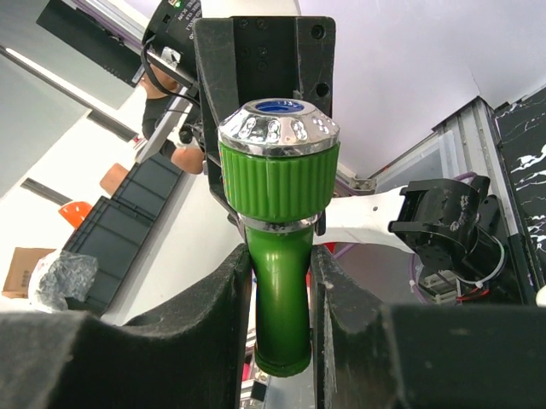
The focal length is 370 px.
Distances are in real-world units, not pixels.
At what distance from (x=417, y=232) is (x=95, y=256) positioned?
2.001 metres

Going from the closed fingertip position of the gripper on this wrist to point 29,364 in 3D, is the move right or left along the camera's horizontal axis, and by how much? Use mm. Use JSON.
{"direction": "left", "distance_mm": 24}

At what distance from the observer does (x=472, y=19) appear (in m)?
0.514

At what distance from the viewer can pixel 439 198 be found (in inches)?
14.40

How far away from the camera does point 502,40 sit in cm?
52.5

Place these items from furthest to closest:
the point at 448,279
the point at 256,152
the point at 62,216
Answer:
the point at 62,216
the point at 448,279
the point at 256,152

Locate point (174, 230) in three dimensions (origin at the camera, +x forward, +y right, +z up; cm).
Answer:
(232.1, -59.9, -16.0)

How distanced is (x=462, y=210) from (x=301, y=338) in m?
0.294

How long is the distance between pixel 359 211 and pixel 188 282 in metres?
1.940

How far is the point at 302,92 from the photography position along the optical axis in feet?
0.663

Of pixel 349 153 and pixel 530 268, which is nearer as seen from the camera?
pixel 530 268

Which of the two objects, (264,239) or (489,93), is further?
(489,93)

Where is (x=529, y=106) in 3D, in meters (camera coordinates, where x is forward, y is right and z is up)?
(0.504, 0.370, 0.143)

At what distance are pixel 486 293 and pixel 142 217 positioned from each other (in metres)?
2.094

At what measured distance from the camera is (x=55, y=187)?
2.357 metres

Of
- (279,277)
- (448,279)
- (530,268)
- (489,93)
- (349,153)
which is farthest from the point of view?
(349,153)

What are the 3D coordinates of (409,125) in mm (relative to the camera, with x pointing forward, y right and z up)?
(673, 256, 147)

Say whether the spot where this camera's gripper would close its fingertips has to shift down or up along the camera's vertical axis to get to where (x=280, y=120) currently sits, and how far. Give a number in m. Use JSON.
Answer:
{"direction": "up", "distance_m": 0.043}

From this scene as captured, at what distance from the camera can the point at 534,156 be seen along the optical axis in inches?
17.76

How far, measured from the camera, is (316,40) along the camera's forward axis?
0.663ft

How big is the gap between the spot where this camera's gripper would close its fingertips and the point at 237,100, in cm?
9.3

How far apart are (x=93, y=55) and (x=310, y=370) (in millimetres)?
767

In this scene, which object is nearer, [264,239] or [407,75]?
[264,239]

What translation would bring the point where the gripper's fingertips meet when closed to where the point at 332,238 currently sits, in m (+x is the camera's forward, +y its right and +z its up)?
(0.356, 0.079, -0.027)

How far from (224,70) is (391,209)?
0.895 ft

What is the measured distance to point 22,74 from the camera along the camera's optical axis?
256.3cm

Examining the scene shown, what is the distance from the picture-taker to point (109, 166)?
8.391 feet
